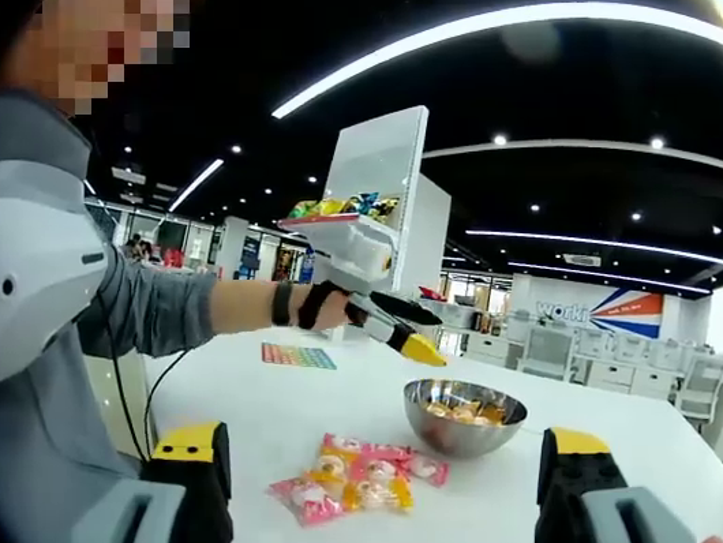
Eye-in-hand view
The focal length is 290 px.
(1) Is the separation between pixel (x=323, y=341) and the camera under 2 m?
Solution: yes
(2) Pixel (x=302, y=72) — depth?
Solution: That's 2326 mm.
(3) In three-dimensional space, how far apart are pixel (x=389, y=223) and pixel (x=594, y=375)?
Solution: Best guess: 1991 mm.
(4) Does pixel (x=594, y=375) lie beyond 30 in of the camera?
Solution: yes
